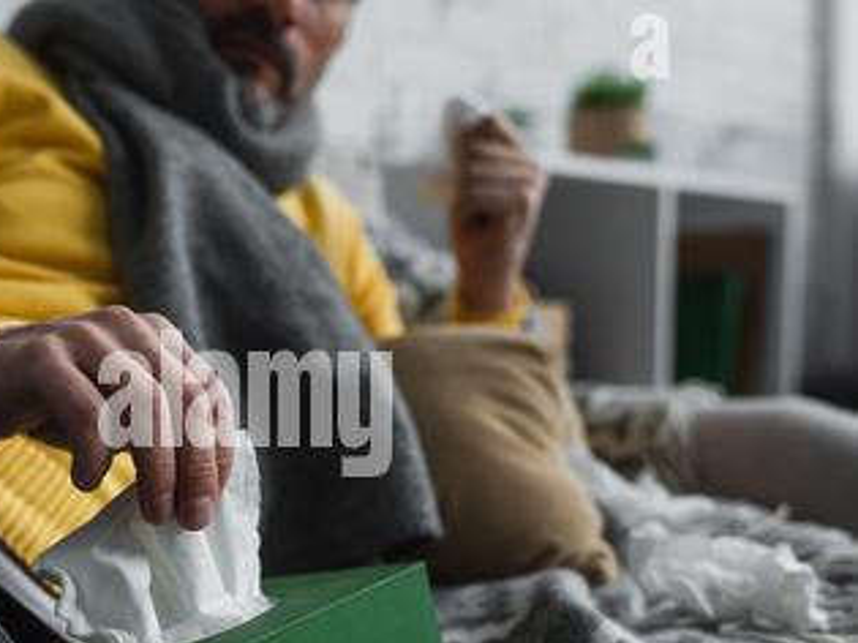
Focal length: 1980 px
Operator: what depth is the cushion located at 499,456 at
Robot: Around 1.32 metres
Operator: Could you tell me how far apart the cushion located at 499,456 and the white paper tissue located at 162,573 really are?
Robot: Around 0.47 metres
